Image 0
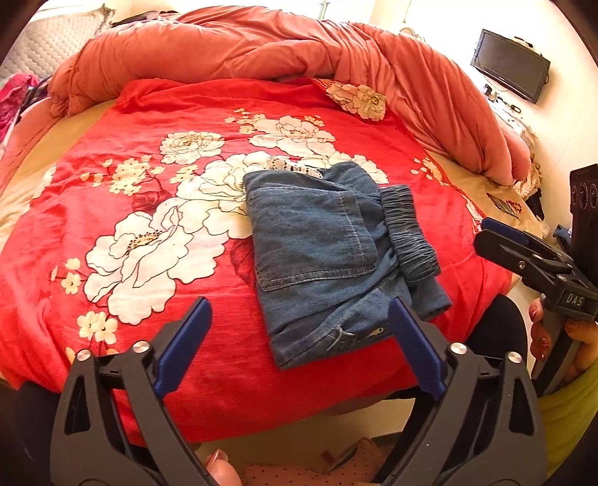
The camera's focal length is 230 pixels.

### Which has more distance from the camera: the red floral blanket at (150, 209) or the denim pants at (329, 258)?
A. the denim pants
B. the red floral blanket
B

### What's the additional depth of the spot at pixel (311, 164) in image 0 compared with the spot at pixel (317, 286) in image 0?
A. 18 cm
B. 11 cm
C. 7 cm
A

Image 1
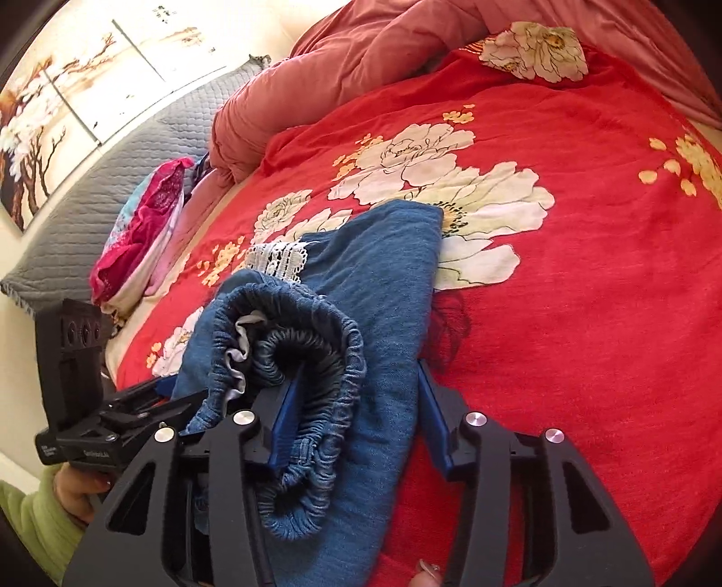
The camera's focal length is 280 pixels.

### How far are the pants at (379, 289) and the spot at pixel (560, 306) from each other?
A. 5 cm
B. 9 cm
B

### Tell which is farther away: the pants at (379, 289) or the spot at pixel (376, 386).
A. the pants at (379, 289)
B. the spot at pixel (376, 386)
A

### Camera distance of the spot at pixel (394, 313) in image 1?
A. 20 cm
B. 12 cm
B

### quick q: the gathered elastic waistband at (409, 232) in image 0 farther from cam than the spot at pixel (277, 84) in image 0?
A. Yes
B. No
B

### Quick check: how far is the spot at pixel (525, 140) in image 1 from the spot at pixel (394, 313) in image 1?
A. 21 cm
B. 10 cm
A

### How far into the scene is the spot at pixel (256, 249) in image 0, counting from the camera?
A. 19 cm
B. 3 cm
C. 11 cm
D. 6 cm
A

